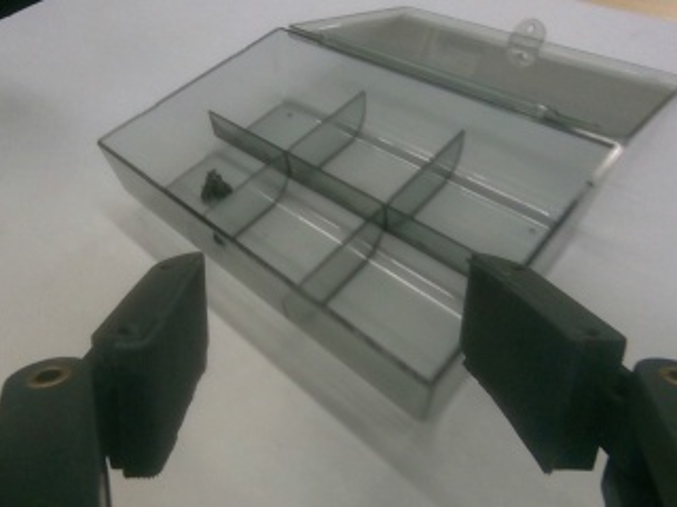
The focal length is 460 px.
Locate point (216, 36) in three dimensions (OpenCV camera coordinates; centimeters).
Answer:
(-9.5, -16.9, 34.9)

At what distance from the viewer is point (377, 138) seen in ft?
0.845

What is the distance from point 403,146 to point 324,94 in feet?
0.224

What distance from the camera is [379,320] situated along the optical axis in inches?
7.48

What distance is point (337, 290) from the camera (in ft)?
0.650

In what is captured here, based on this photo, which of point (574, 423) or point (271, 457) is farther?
point (271, 457)

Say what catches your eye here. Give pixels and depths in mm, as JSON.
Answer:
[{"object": "box", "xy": [441, 159], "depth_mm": 213}]

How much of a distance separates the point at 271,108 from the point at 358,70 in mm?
60

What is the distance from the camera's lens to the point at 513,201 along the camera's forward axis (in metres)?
0.222

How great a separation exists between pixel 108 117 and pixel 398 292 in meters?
0.231

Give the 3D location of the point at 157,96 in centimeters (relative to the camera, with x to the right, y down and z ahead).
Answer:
(-12.5, -10.9, 30.6)

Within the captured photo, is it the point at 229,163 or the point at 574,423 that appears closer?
the point at 574,423

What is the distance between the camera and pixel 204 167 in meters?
0.254

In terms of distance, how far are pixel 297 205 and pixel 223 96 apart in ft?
0.255

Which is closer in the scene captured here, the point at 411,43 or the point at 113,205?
the point at 113,205

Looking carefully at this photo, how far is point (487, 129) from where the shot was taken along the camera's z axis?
0.221m

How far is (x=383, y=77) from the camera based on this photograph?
242mm

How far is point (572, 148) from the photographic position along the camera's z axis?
0.647 ft
